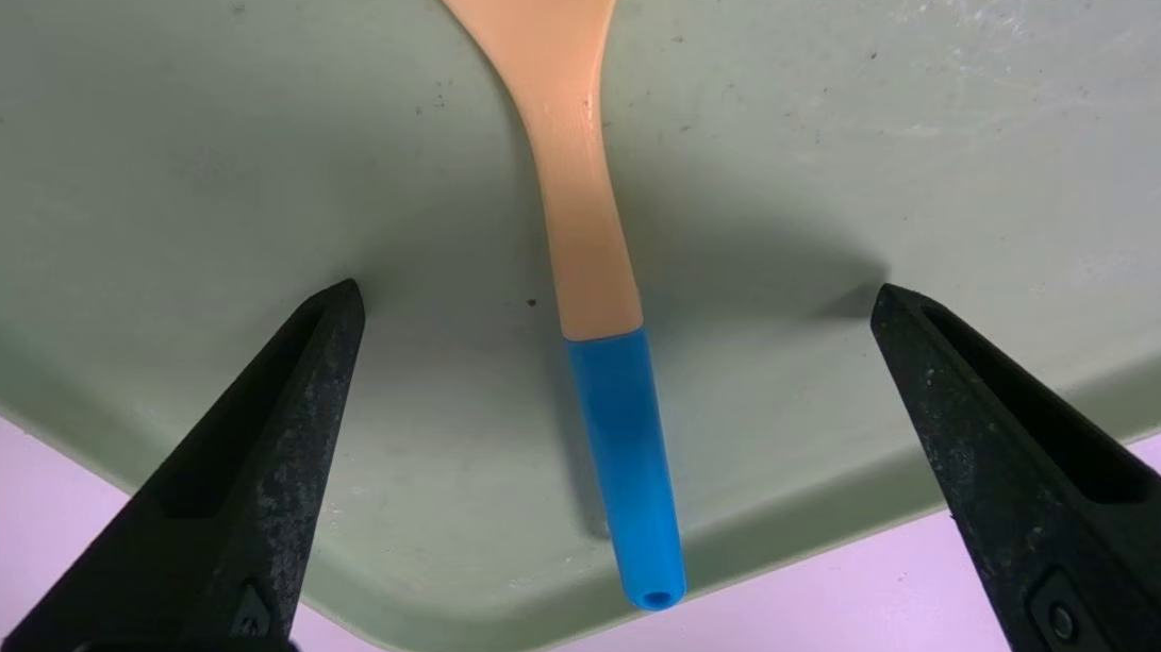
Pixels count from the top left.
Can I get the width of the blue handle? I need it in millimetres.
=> That'd be about 13 millimetres.
